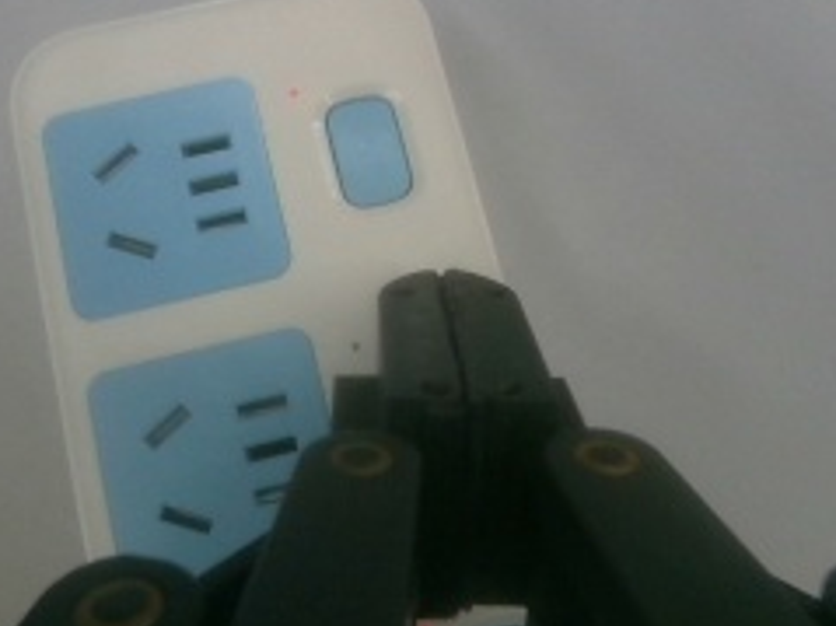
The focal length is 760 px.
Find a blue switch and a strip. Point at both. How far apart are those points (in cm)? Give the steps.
Blue switch: at (369, 152), depth ≈ 12.2 cm
Strip: at (232, 57), depth ≈ 12.4 cm
Offset across the image ≈ 2.7 cm
Depth offset = 12.4 − 12.2 = 0.2 cm
Distance = √(offset across the image² + depth offset²) = √(2.7² + 0.2²) = 2.7 cm
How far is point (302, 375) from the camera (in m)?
0.12
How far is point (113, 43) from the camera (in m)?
0.12
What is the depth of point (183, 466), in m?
0.11
